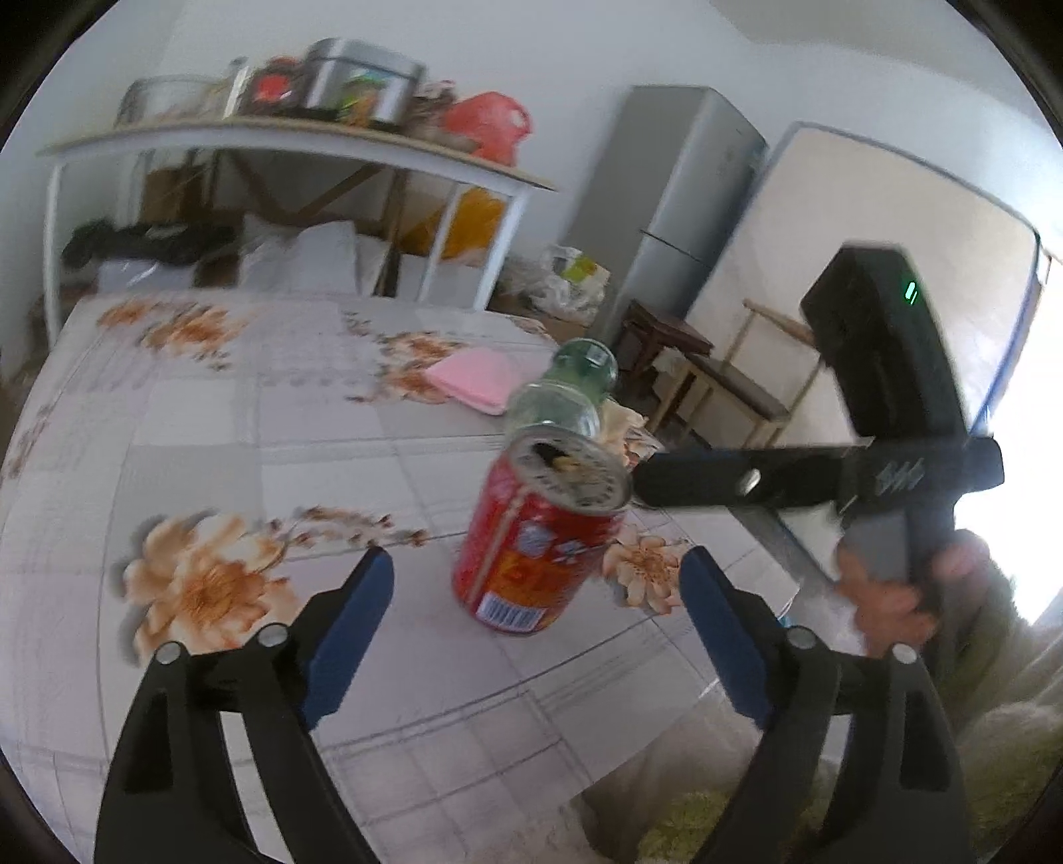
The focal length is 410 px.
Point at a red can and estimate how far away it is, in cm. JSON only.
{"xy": [555, 496], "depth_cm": 14.8}
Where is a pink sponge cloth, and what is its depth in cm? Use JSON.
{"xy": [482, 379], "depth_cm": 35.1}
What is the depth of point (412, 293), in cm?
145.5
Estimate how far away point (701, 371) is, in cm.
127.5
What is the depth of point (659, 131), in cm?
146.6
